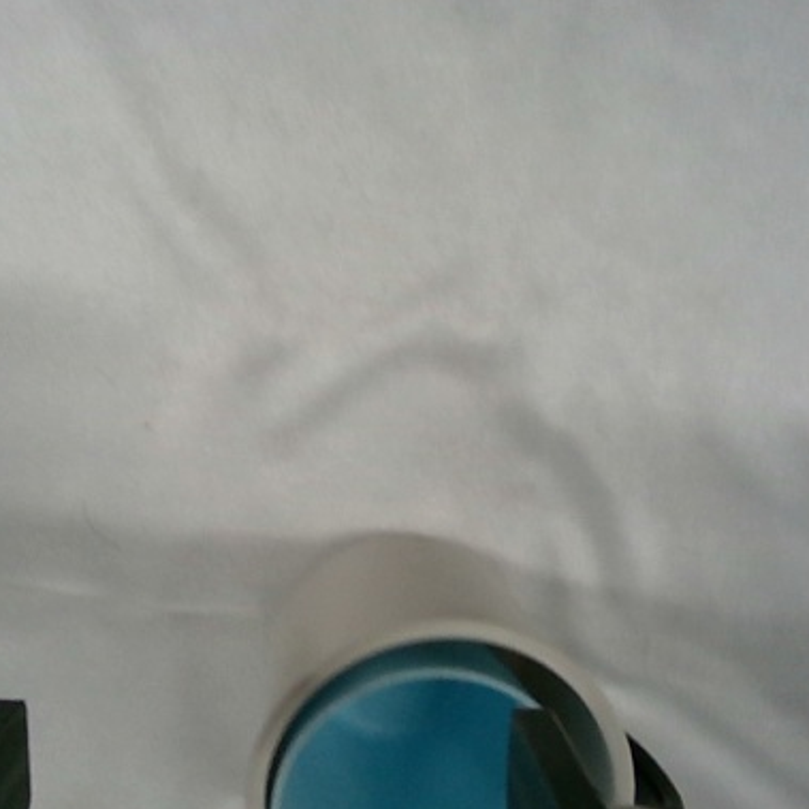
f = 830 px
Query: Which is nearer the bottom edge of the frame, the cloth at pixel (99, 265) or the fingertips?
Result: The fingertips
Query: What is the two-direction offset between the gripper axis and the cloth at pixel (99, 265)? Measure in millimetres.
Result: Left by 60 mm; up by 106 mm
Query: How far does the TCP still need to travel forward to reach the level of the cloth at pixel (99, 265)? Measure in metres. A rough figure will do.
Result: Roughly 0.10 m
